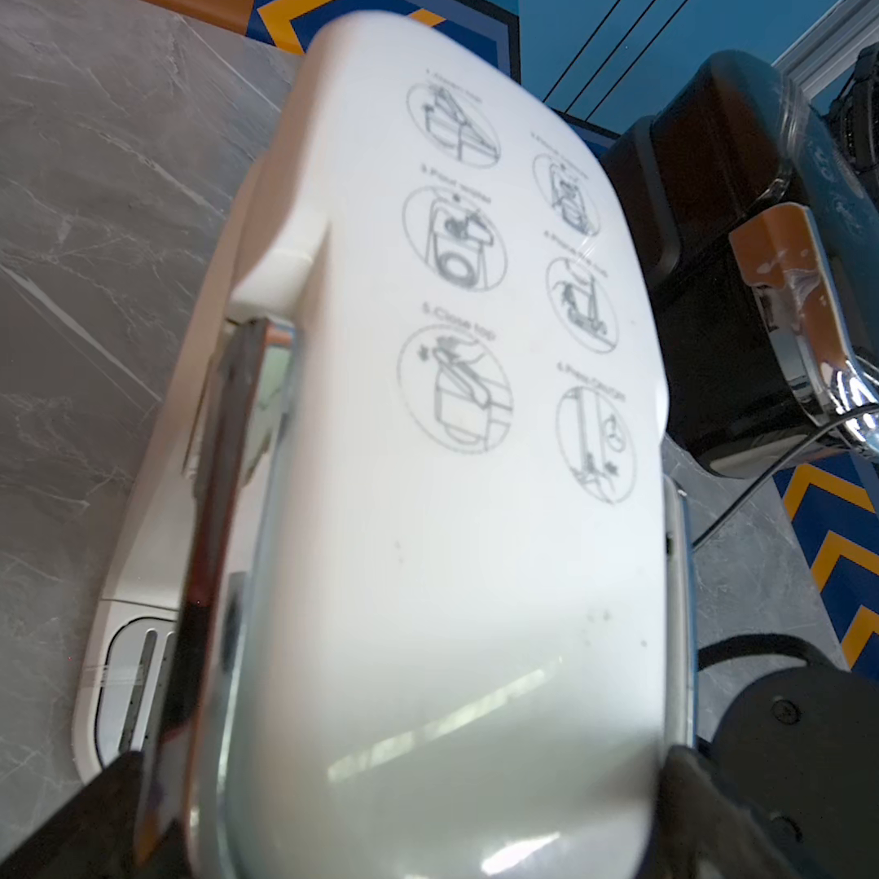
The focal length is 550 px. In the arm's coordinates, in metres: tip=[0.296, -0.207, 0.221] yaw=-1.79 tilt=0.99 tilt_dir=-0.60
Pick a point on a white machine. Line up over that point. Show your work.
White machine: pixel (389, 648)
Going straight down, the gripper lands at: (408, 777)
Error right in the picture ≈ -0.018 m
Error up in the picture ≈ 0.016 m
Picture right, in the arm's axes = (cos(yaw), sin(yaw)) = (cos(-1.79), sin(-1.79)) = (-0.217, -0.976)
Picture up, in the arm's axes = (-sin(yaw), cos(yaw)) = (0.976, -0.217)
Move = error right × picture right + error up × picture up = -0.018 × (-0.217, -0.976) + 0.016 × (0.976, -0.217) = (0.020, 0.014) m
Target = tip + move = (0.296, -0.207) + (0.020, 0.014) = (0.316, -0.193) m
Length of the move = √(0.020² + 0.014²) = 0.024 m
Already lined up (within 0.02 m)? 0.024 ≥ 0.02, so no
